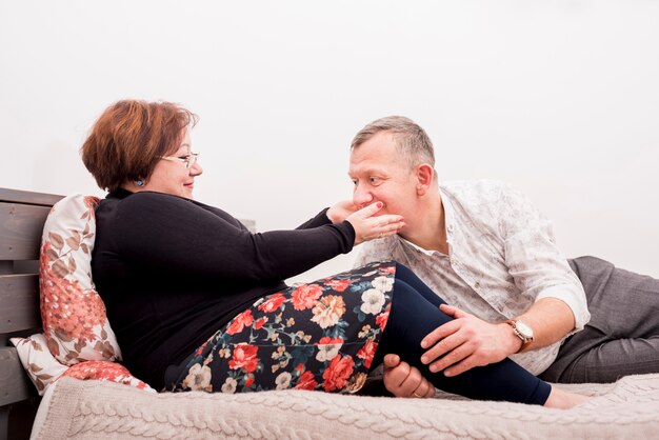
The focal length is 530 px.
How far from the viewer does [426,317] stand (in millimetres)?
1127

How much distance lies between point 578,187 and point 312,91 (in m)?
1.41

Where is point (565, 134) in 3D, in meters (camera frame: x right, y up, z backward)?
(1.19, 0.43, -2.66)

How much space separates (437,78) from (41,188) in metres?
1.87

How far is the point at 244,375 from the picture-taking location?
3.55 ft

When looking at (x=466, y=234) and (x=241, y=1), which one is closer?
(x=466, y=234)

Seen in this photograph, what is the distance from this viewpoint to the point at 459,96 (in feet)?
8.82

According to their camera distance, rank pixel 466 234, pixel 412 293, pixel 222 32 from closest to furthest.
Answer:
1. pixel 412 293
2. pixel 466 234
3. pixel 222 32

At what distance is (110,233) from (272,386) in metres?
0.49

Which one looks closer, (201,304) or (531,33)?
(201,304)

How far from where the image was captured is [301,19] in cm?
256

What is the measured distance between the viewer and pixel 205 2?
7.75 feet

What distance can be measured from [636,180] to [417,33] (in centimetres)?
132

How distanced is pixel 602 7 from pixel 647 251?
4.07 ft

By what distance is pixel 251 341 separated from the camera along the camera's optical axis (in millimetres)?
1086

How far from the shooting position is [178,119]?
140cm

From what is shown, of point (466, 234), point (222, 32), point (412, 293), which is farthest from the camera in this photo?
point (222, 32)

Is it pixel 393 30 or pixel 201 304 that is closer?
pixel 201 304

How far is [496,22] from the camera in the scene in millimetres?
2695

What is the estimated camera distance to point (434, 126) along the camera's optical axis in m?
2.69

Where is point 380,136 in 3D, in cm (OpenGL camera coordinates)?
(15, 25, -158)

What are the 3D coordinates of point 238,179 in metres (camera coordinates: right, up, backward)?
(-0.43, 0.19, -2.47)

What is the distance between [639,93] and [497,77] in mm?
709
